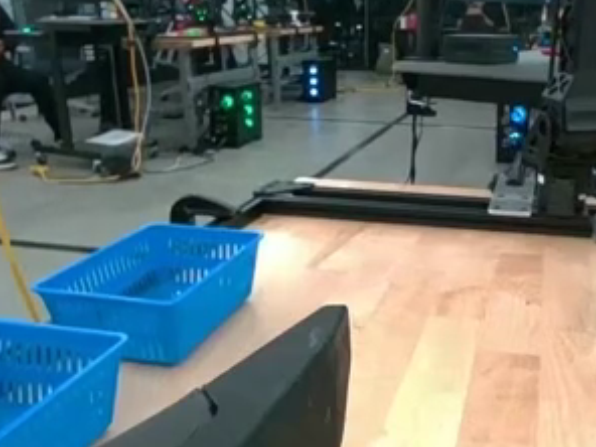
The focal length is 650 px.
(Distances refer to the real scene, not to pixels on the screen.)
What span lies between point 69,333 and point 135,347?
69 millimetres

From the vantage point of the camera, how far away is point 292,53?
206.24 inches

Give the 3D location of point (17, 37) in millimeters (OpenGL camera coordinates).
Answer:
(-1436, 979, -3755)

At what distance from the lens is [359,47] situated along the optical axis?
524.0 centimetres

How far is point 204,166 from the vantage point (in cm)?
393.0

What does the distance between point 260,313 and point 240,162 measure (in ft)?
11.08

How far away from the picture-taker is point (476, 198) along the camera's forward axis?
800 mm

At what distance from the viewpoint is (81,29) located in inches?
145.91

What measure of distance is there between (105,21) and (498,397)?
365.8 centimetres

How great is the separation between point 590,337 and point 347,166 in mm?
3179

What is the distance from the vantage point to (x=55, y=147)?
387.8 cm

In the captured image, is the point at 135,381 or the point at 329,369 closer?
the point at 329,369

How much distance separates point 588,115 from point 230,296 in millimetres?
419

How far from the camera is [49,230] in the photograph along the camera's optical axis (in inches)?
120.54

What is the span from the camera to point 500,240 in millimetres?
704

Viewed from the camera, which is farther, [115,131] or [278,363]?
[115,131]

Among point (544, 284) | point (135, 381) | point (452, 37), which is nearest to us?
point (135, 381)

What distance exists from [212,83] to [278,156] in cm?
67.6

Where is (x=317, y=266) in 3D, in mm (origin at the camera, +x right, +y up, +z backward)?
(22, -43, -667)

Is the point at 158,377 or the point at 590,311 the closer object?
the point at 158,377

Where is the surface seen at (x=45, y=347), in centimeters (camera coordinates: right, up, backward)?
(-15.1, -7.6, -44.0)

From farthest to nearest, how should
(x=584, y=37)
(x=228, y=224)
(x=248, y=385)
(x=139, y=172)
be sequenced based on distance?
(x=139, y=172) → (x=228, y=224) → (x=584, y=37) → (x=248, y=385)

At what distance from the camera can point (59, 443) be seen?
0.38 m
